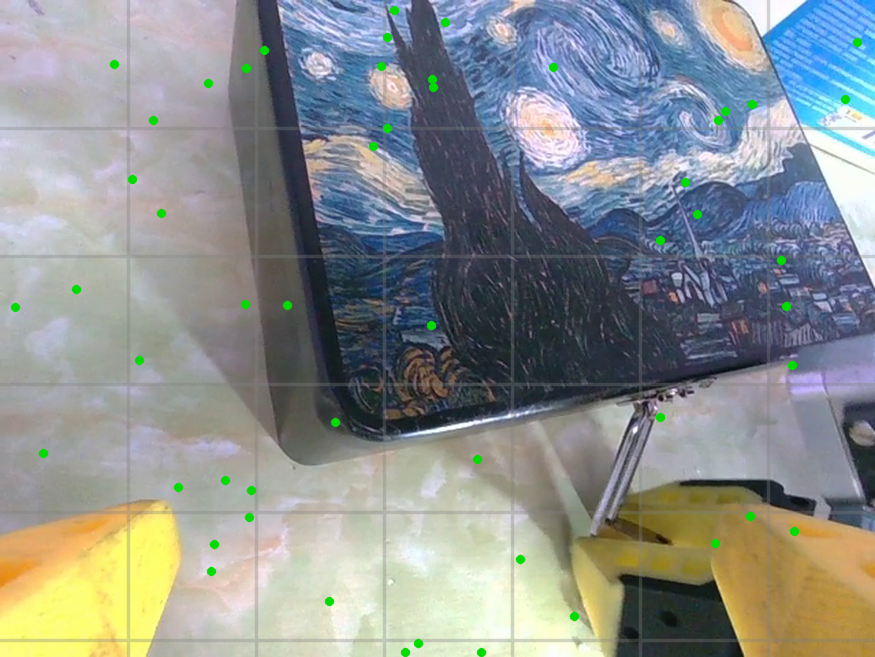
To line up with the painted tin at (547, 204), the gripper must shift right.
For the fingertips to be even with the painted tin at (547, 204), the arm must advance ten centimetres.
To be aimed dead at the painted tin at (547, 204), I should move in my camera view up.
